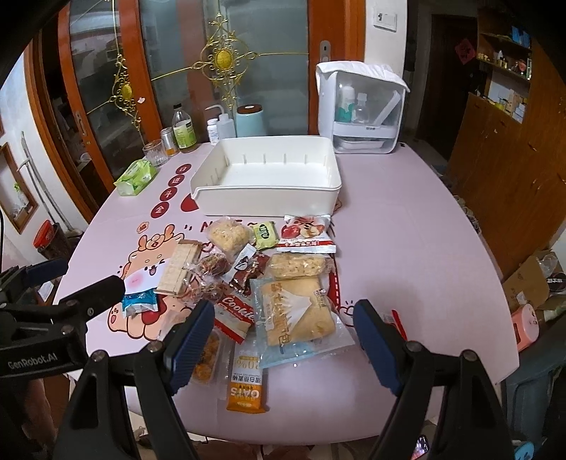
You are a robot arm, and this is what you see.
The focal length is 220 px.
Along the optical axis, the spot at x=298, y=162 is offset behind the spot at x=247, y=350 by 309 millimetres.
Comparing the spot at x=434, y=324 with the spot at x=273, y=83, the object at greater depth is the spot at x=273, y=83.
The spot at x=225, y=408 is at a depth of 222 millimetres.
